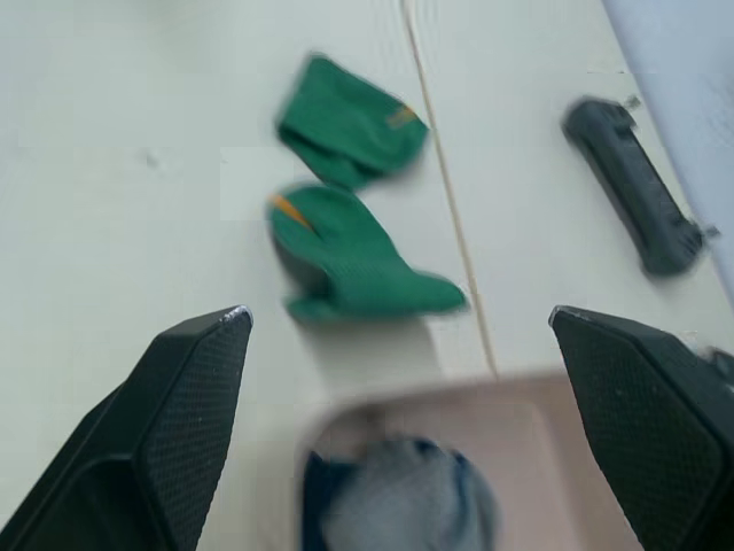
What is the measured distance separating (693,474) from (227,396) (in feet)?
0.26

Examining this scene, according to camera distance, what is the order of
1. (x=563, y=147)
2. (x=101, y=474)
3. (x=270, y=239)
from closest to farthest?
1. (x=101, y=474)
2. (x=270, y=239)
3. (x=563, y=147)

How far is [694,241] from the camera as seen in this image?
47.8cm

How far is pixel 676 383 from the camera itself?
0.06 m

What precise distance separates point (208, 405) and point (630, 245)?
20.10 inches

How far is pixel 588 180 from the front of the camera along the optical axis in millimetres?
480

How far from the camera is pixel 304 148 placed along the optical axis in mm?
300

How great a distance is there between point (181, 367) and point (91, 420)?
0.01 meters

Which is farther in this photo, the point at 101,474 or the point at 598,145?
the point at 598,145

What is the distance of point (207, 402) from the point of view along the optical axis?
76 mm

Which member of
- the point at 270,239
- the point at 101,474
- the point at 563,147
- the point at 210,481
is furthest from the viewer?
the point at 563,147

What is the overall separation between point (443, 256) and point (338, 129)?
0.392 ft

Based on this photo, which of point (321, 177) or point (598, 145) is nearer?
point (321, 177)

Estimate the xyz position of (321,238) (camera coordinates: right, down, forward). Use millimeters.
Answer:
(-28, -22, 278)

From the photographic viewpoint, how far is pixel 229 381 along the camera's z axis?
90 mm

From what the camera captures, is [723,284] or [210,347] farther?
[723,284]

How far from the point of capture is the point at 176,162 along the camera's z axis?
0.26 m

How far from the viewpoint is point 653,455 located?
0.225 feet

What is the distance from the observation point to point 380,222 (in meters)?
0.32

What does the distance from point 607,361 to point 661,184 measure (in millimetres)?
522

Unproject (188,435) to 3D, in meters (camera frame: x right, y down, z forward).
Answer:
(-0.027, 0.025, 0.069)

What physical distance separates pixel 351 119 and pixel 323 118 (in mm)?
23

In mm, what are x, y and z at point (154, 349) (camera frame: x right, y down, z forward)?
(-34, 12, 72)
